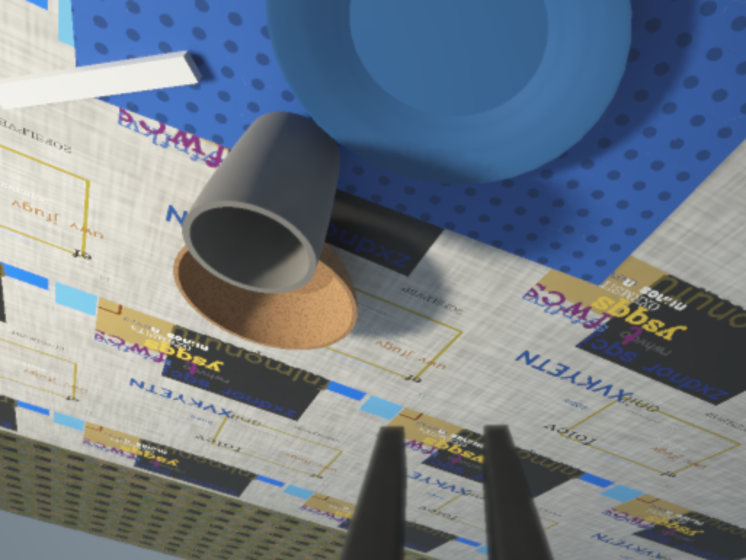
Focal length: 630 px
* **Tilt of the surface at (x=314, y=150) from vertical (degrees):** 6
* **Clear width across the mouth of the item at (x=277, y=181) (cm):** 7.1
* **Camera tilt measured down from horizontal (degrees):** 38
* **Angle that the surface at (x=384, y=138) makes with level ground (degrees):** 22
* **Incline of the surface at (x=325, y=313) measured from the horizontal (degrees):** 55
